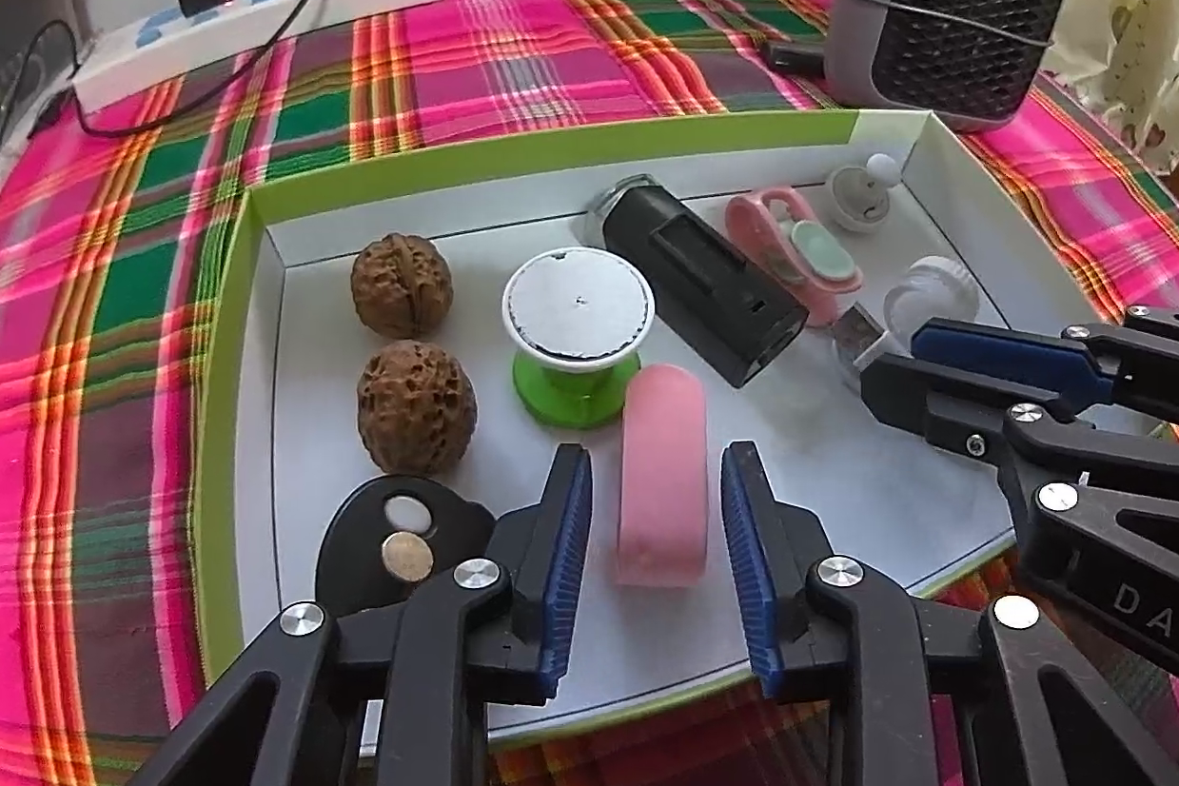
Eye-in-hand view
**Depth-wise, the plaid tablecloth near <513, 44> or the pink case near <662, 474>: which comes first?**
pink case

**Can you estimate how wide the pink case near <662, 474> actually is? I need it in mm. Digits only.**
16

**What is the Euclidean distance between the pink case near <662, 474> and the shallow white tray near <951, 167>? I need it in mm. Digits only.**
165

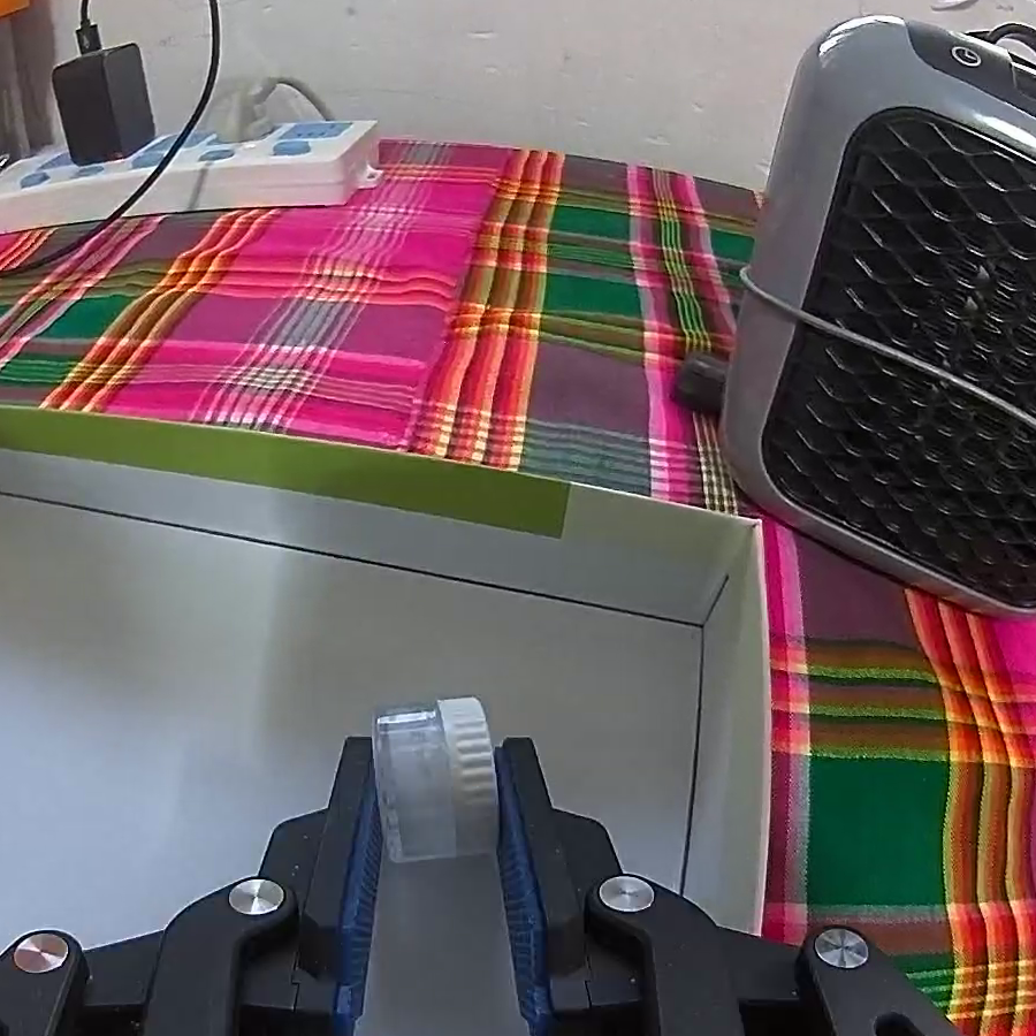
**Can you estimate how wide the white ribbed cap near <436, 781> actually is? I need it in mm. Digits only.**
19

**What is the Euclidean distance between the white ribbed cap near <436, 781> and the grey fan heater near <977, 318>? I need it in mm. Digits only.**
134

